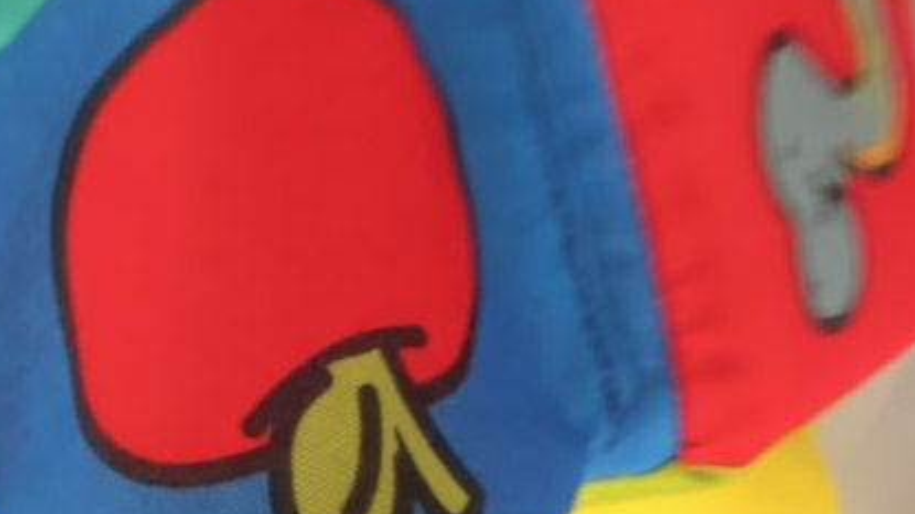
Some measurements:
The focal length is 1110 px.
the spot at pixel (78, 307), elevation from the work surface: 12.5cm
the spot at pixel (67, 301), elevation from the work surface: 12.4cm
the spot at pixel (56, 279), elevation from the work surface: 12.3cm
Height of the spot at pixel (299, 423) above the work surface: 12.9cm
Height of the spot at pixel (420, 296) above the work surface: 11.8cm
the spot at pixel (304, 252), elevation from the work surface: 12.0cm
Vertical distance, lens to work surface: 21.4cm
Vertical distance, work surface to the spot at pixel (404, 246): 11.6cm
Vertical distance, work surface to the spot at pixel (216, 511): 13.4cm
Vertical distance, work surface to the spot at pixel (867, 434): 0.0cm
